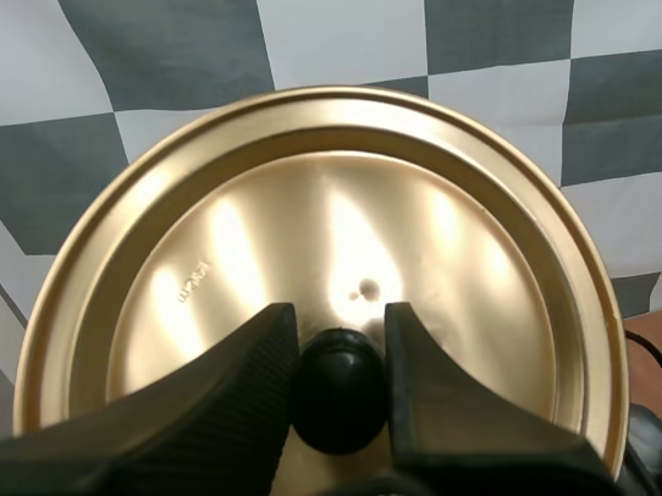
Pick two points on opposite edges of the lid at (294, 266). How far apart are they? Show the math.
Actual span ≈ 16.4 cm
Endpoints: (61, 250), (610, 289)
Span in pixels = sqrt((610 - 61)^2 + (289 - 250)^2) = 550 px
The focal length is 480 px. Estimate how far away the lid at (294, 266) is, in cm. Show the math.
Depth = focal length * actual span / span in pixels = 480 * 16.4 / 550 = 14.3 cm
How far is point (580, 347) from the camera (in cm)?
14.7
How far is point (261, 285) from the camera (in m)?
0.148
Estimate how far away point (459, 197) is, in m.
0.161
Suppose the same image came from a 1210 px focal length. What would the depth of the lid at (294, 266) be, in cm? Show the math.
Depth = focal length * actual span / span in pixels = 1210 * 16.4 / 550 = 36.1 cm
